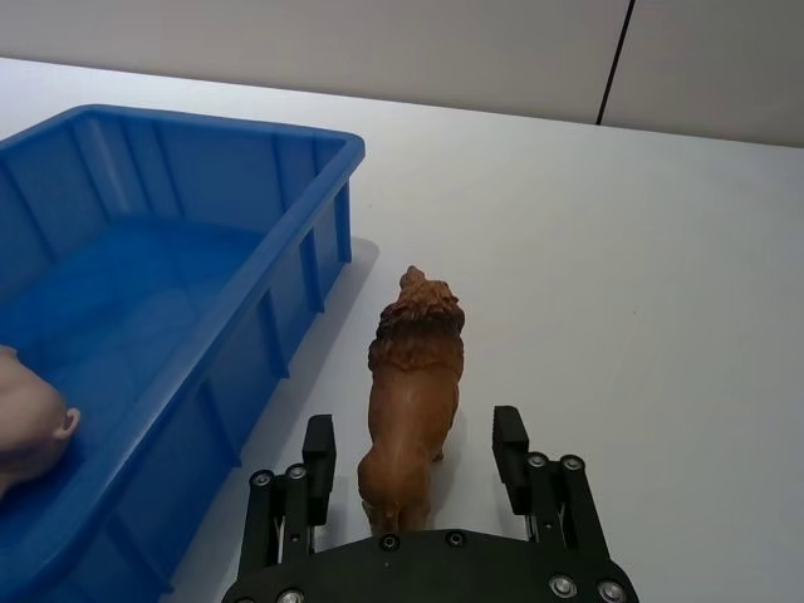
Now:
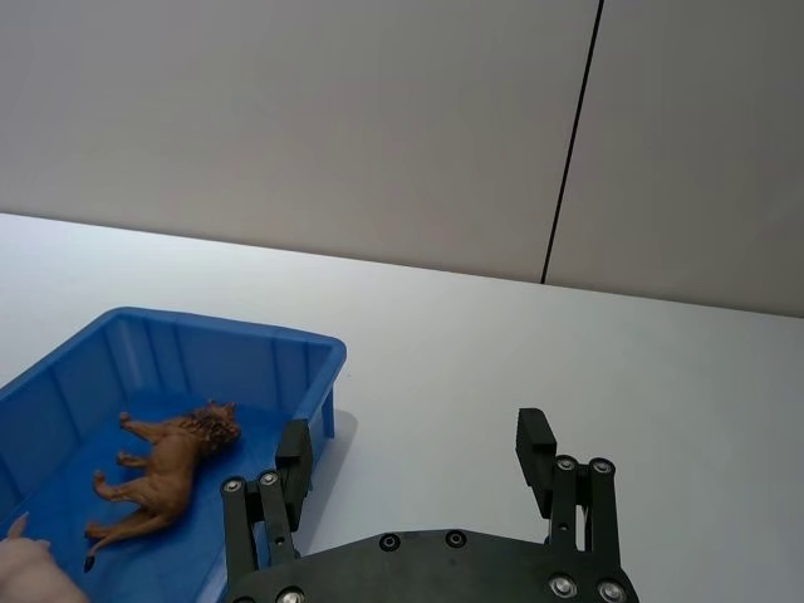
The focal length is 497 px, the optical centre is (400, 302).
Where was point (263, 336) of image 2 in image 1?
[261, 131]
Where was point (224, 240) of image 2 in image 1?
[229, 83]
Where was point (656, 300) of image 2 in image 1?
[737, 143]
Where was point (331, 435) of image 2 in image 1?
[347, 258]
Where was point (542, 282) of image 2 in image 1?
[597, 122]
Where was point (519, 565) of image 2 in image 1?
on the gripper
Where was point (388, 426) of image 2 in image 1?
[415, 255]
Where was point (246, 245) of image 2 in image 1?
[254, 87]
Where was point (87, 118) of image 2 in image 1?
out of view
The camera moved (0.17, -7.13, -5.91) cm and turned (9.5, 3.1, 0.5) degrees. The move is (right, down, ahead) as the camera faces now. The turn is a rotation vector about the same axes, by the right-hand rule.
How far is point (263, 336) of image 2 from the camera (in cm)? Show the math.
Same point in image 1: (261, 131)
Lens distortion: small
With the camera's turn undone = (261, 131) rotated by (-9.5, -3.1, -0.5) degrees = (237, 218)
Shift in y = 218 - 336 = -118 px
Pixels from centre = 218 - 302 = -84 px
Depth = (focal length × move down - pixels from centre × move ahead) / shift = (497 × (-7.13) - (-84) × (-5.91)) / (-118) = (-3543.61 - 496.44) / (-118) = -4040.05 / (-118) = 34.2 cm
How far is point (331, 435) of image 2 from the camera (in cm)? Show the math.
Same point in image 1: (347, 258)
Lens distortion: small
With the camera's turn undone = (347, 258) rotated by (-9.5, -3.1, -0.5) degrees = (320, 341)
Shift in y = 341 - 435 = -94 px
Pixels from centre = 341 - 302 = 39 px
Depth = (focal length × move down - pixels from centre × move ahead) / shift = (497 × (-7.13) - 39 × (-5.91)) / (-94) = (-3543.61 - (-230.49)) / (-94) = -3313.12 / (-94) = 35.2 cm
